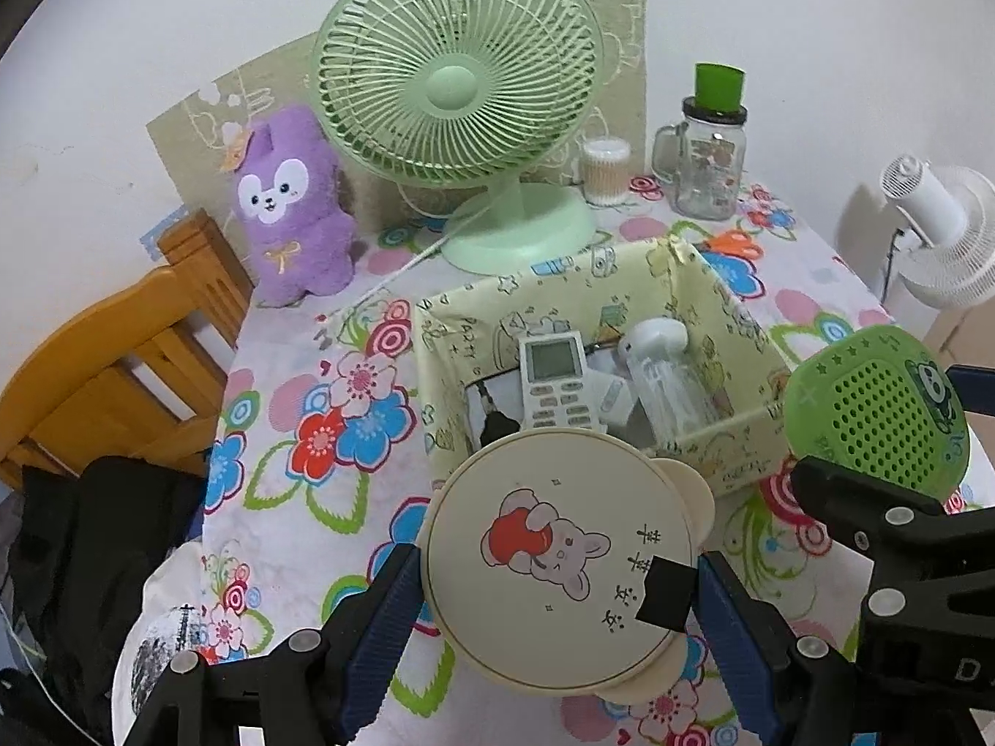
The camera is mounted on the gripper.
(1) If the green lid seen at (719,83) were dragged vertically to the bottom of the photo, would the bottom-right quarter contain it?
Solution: yes
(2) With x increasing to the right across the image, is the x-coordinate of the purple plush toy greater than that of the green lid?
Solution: no
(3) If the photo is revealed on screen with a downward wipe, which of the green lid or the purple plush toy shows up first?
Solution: the green lid
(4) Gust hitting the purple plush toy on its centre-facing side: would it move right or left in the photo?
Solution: left
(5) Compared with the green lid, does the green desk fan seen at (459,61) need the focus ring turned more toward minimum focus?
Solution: yes
